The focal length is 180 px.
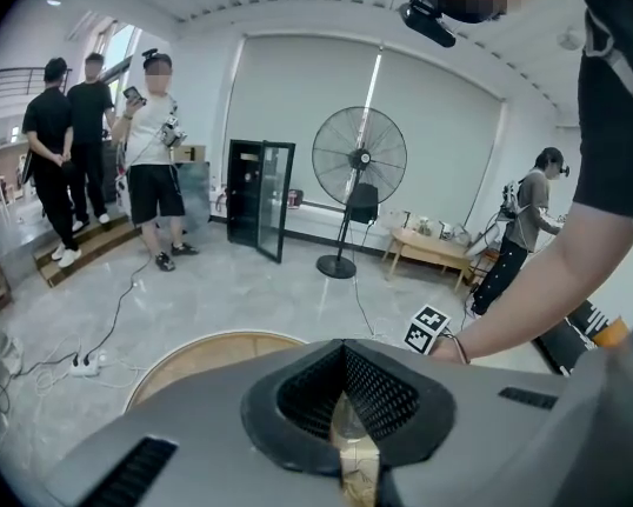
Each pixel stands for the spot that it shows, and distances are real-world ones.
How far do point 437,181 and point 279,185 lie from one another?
186.2 centimetres

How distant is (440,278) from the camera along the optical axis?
1.845 metres

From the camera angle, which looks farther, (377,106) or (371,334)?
(377,106)

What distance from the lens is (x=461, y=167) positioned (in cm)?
165.5

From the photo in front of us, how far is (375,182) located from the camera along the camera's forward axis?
1.286m

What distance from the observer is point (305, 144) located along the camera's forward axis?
1912mm

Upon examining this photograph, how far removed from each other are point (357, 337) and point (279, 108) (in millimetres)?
2463

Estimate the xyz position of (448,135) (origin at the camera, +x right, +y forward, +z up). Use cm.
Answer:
(155.2, 153.5, 143.1)

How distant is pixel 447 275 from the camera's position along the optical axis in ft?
6.313

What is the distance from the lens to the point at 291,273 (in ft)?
5.129

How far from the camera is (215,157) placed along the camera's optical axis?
200.0 centimetres

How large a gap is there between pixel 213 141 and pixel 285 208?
1525 mm

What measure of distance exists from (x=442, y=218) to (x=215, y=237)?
111.12 inches

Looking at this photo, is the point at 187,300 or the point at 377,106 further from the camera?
the point at 377,106

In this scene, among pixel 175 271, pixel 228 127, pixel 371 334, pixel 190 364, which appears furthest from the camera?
pixel 228 127

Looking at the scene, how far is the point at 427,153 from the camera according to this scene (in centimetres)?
168.9

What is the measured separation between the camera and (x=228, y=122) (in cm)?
190.3

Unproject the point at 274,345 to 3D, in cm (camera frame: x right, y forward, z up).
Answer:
(-13.6, 52.7, -28.8)

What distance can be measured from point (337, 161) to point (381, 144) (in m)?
0.371

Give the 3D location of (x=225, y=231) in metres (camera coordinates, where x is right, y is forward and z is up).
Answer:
(-1.138, 2.118, 0.272)

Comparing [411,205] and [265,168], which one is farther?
[411,205]

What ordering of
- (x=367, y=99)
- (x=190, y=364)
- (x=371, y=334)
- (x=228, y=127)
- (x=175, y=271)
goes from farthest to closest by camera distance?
(x=228, y=127) > (x=367, y=99) > (x=175, y=271) > (x=371, y=334) > (x=190, y=364)

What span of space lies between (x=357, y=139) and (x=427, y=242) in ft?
3.846
